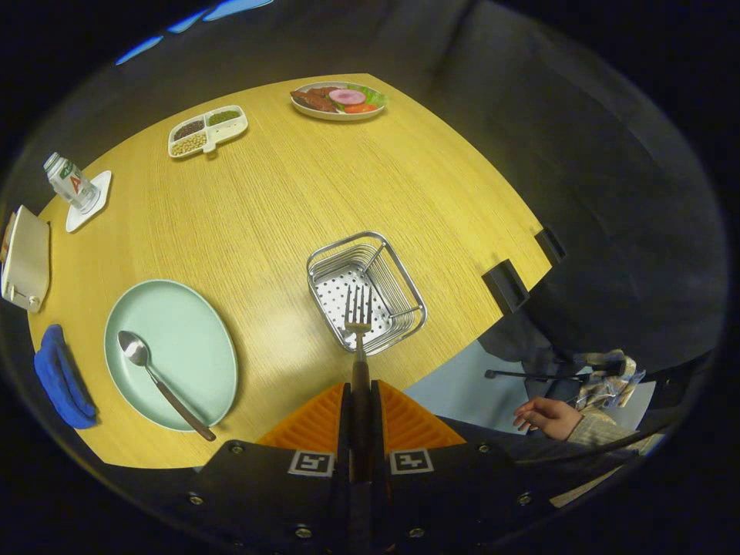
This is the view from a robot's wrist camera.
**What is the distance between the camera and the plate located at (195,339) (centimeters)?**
22.2 cm.

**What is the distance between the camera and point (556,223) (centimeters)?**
55.0 cm.

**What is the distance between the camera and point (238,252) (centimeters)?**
28.3 cm.

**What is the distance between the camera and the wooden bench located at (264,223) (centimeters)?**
30.4 cm.

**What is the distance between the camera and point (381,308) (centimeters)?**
29.1 cm.

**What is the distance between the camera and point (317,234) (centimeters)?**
31.6 cm.

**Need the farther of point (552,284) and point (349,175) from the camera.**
Point (552,284).

